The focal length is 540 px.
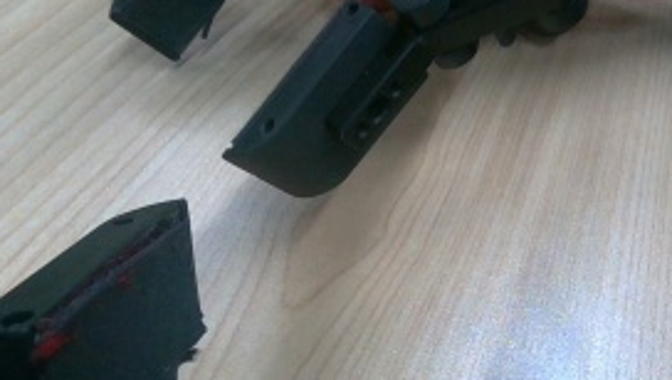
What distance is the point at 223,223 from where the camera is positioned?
0.144 meters

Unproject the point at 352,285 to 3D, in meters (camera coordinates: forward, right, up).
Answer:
(0.135, 0.004, -0.024)

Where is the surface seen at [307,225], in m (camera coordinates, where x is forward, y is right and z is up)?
(0.146, -0.007, -0.010)

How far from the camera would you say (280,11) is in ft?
0.670

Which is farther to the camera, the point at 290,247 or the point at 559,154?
the point at 559,154

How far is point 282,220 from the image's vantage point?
0.146 metres

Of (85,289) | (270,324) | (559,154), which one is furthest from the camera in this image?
(559,154)

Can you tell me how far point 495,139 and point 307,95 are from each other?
0.090m

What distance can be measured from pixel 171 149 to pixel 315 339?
70 mm

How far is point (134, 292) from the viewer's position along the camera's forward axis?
0.072 meters

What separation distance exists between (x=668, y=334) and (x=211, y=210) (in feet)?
0.412

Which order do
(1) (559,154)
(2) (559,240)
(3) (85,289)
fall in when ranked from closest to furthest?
(3) (85,289) → (2) (559,240) → (1) (559,154)

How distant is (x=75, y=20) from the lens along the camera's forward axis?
19.0 centimetres

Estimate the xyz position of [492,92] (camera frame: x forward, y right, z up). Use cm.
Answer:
(18.6, 5.6, 3.4)

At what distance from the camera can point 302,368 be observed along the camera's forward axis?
0.121 meters

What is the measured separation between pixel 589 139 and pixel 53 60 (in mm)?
175

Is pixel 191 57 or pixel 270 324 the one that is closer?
pixel 270 324

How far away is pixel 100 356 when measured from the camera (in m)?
0.065

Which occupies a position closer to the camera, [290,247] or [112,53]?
[290,247]

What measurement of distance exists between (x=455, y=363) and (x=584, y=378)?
0.106ft

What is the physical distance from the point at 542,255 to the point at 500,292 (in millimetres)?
19

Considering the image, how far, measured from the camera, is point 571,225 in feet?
0.497

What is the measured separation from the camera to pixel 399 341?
12.6 centimetres
